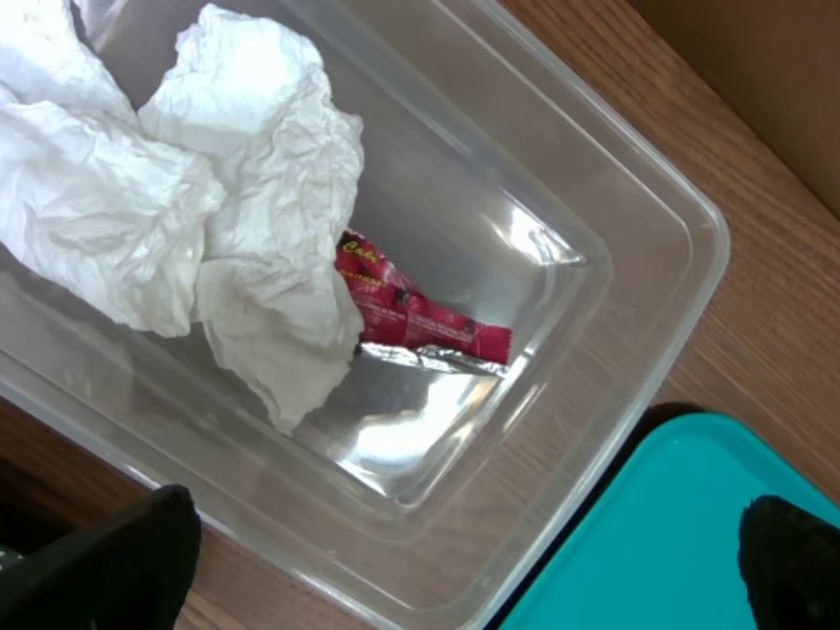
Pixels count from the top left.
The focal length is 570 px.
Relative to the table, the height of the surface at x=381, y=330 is 3.1 centimeters.
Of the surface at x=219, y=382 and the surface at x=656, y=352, the surface at x=656, y=352 is higher.
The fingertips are 19.7 centimeters off the table.
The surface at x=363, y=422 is 0.0 centimeters above the table.
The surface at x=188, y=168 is 4.0 centimeters above the table.
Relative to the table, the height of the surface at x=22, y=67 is 1.5 centimeters.
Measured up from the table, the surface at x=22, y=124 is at 3.5 centimeters.
